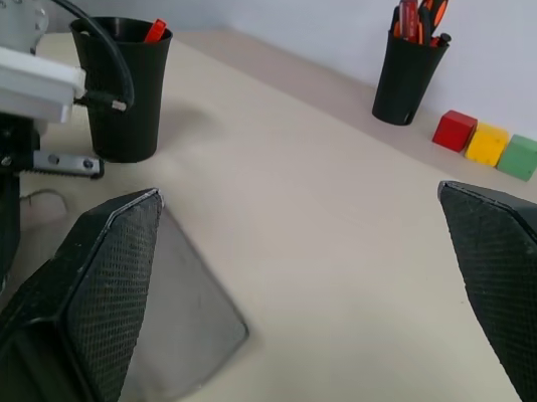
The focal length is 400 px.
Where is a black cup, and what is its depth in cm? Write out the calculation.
Location: (411, 63)
Endpoints: (398, 125), (417, 44)
Apparent size = √((417 − 398)² + (125 − 44)²) = 83 px
Actual size ≈ 11.2 cm
Distance from the camera = focal length × actual size ÷ apparent size = 400 × 11.2 ÷ 83 = 54.0 cm
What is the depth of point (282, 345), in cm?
22.7
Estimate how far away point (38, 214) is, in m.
0.28
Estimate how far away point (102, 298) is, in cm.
6.6
